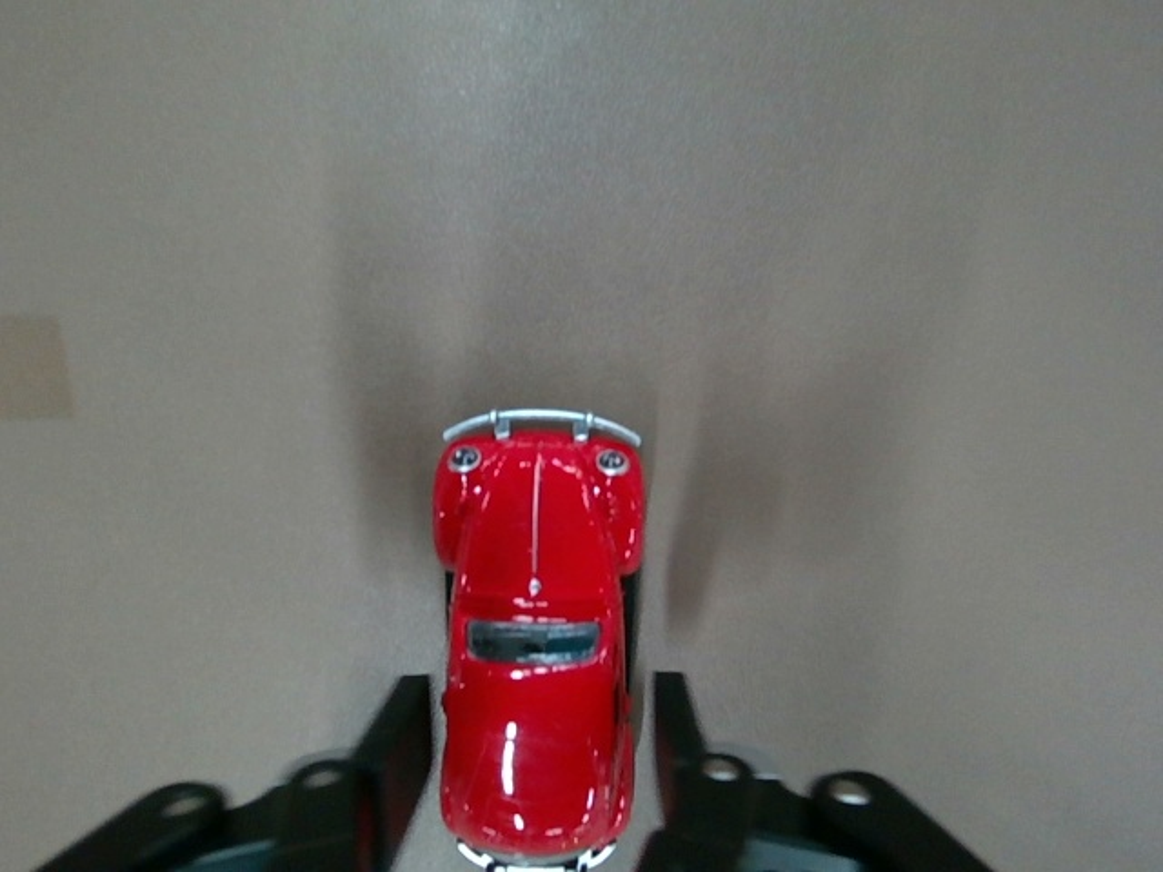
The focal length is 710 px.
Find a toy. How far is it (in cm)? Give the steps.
Position in the image: (538, 504)
Edge pixels: (449, 639), (631, 639)
Size in the image = 631 − 449 = 182 px
Real size ≈ 3.7 cm
Depth = focal length × real size / size in the image = 710 × 3.7 / 182 = 14.4 cm
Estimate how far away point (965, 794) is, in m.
0.186
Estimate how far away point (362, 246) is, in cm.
15.5
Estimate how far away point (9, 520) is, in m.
0.167
